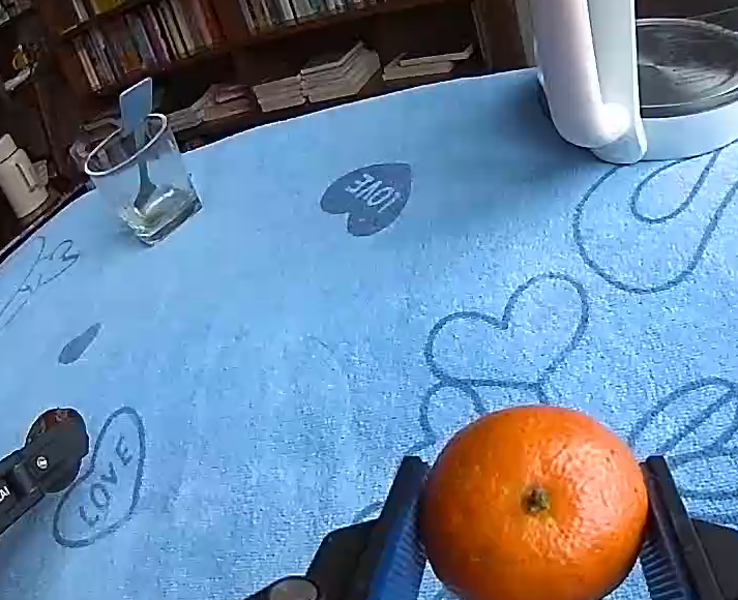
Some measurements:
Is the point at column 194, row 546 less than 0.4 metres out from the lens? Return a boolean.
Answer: True
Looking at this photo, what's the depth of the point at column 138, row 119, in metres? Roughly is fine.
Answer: 0.40 metres
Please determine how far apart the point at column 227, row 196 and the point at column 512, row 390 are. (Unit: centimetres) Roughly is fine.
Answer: 30 centimetres
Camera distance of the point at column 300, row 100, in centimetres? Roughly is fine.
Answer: 191 centimetres
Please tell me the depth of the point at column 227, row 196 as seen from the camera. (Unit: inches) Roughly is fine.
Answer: 19 inches
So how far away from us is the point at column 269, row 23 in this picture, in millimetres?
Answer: 1827 millimetres
